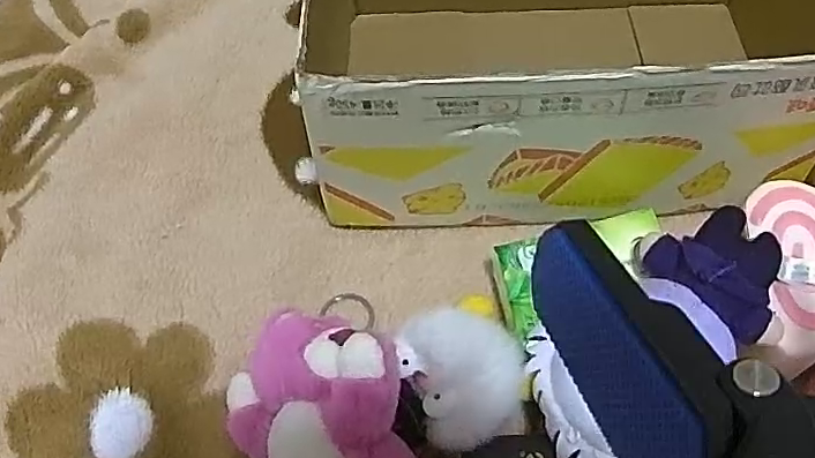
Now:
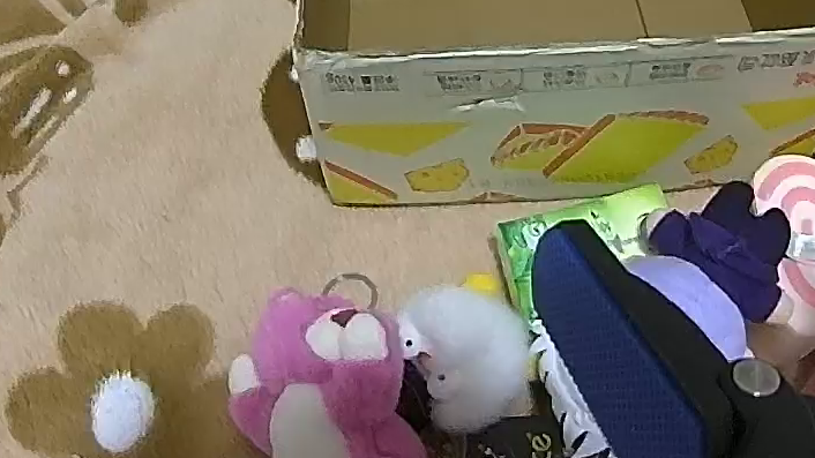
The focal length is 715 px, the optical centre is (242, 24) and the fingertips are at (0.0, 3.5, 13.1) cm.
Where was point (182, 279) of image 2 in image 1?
[180, 297]
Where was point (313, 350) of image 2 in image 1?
[311, 367]
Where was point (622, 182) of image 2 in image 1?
[617, 207]
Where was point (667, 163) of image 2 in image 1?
[661, 188]
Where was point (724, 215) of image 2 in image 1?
[716, 238]
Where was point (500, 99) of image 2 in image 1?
[497, 124]
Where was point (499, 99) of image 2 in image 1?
[496, 124]
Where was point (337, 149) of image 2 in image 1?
[336, 172]
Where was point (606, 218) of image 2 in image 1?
[603, 234]
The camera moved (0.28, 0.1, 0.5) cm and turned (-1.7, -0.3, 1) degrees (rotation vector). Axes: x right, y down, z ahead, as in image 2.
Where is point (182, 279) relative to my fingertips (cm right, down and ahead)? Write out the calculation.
Same point in image 1: (180, 297)
Lens distortion: small
Without the rotation = (180, 297) rotated by (1.7, 0.3, -1) degrees = (189, 274)
Disparity in x = 189 - 182 = 7 px, too small to triangulate
Estimated depth: about 32.0 cm
Right of the camera: about -2.8 cm
Down from the camera: about 12.0 cm
Offset = (right, down, depth) - fingertips = (-2.8, 12.0, 32.0) - (0.0, 3.5, 13.1) = (-2.8, 8.5, 18.9) cm
Would the fingertips close on that exact spot? no
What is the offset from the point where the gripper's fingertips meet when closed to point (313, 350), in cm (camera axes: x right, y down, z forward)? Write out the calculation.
Same point in image 1: (311, 367)
Lens distortion: too large to triangulate
Estimated depth: about 23.7 cm
Right of the camera: about 2.6 cm
Down from the camera: about 11.7 cm
Offset = (right, down, depth) - fingertips = (2.6, 11.7, 23.7) - (0.0, 3.5, 13.1) = (2.6, 8.2, 10.6) cm
Would the fingertips close on that exact spot? no
